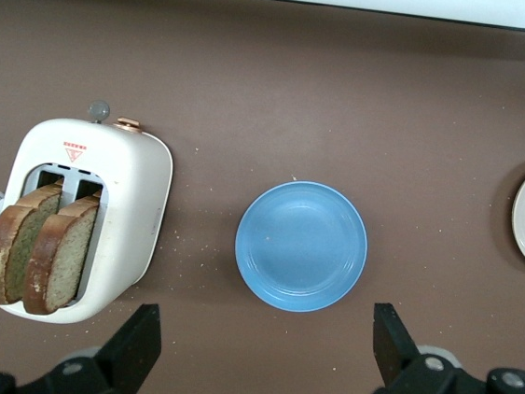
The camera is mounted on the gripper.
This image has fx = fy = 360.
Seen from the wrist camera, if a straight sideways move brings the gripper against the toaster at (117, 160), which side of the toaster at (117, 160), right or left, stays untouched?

left

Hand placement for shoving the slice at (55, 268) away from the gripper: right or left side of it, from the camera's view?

right

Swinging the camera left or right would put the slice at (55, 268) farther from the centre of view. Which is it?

right

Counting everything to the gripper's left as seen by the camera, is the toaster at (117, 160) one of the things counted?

yes

